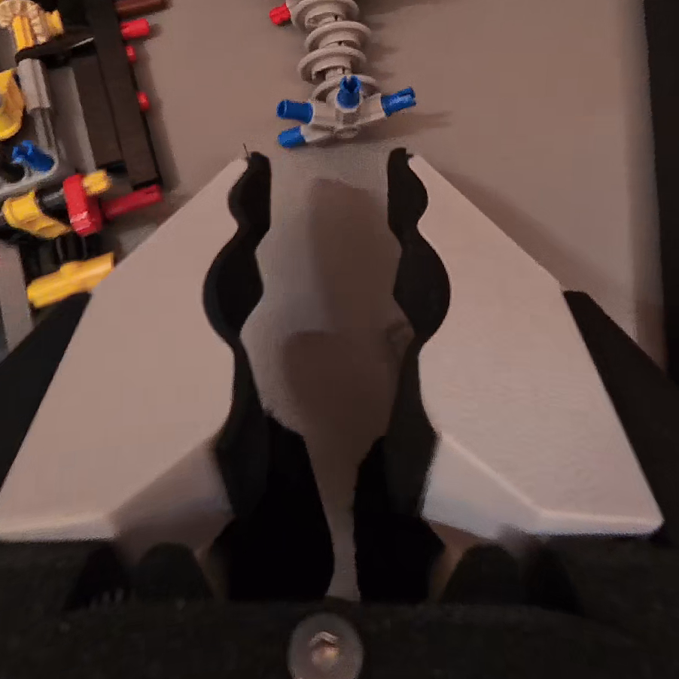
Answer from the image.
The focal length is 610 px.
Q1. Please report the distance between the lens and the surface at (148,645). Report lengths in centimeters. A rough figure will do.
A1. 6 centimetres

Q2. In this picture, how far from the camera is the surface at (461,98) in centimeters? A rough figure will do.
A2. 17 centimetres

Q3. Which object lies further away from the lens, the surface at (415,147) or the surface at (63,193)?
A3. The surface at (415,147)

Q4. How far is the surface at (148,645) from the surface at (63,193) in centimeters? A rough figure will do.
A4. 12 centimetres

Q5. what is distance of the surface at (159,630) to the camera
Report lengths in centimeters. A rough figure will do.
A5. 6 centimetres

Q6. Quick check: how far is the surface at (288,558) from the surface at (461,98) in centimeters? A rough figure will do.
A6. 13 centimetres

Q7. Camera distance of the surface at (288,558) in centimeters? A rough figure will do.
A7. 16 centimetres

